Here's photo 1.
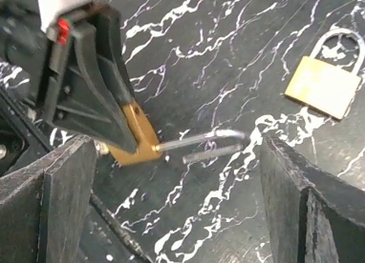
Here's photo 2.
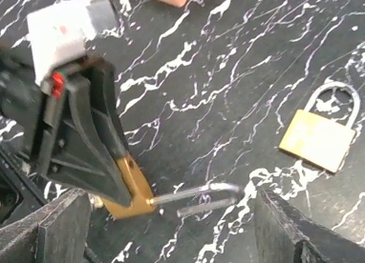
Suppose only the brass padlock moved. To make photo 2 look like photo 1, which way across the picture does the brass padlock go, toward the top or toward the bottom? toward the top
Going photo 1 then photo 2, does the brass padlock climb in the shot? no
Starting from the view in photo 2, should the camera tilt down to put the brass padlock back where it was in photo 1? yes
